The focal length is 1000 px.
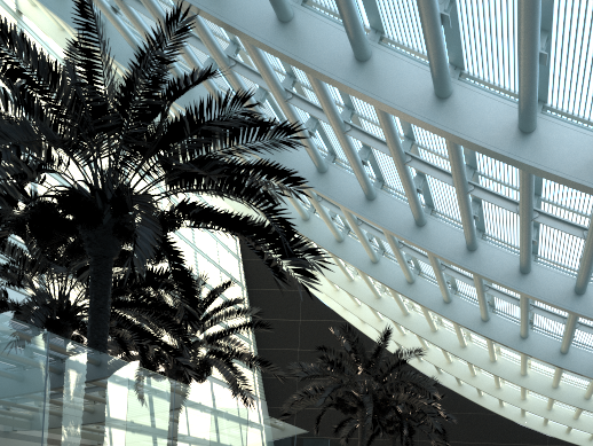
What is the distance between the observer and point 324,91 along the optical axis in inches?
518

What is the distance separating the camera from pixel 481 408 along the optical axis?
39.9 meters

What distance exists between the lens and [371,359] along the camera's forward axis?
29.2 m

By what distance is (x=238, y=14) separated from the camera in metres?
11.6

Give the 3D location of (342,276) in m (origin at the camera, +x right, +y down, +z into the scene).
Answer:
(1.34, 1.54, 29.57)

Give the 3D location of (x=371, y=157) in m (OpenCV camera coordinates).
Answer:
(1.19, -1.00, 16.25)

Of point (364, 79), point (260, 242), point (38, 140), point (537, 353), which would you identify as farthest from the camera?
point (537, 353)

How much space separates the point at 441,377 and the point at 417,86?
3049 cm

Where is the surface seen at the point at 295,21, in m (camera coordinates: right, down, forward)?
(0.03, -2.08, 11.45)

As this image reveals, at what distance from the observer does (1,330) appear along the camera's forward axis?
7326 millimetres

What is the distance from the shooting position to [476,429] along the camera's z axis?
39759 millimetres

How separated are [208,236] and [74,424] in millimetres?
31111

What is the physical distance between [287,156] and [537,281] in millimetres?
4732

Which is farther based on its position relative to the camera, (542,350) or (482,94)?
(542,350)

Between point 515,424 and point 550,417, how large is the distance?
6.72 meters

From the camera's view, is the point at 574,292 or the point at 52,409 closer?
the point at 52,409

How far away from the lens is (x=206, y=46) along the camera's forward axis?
14449mm

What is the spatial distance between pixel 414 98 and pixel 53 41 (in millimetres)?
19532

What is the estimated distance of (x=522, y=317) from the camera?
64.6 feet

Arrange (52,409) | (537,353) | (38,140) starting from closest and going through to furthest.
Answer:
1. (52,409)
2. (38,140)
3. (537,353)

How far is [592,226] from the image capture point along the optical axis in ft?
40.8

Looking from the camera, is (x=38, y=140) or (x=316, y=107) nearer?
(x=38, y=140)

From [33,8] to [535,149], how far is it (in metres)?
18.9
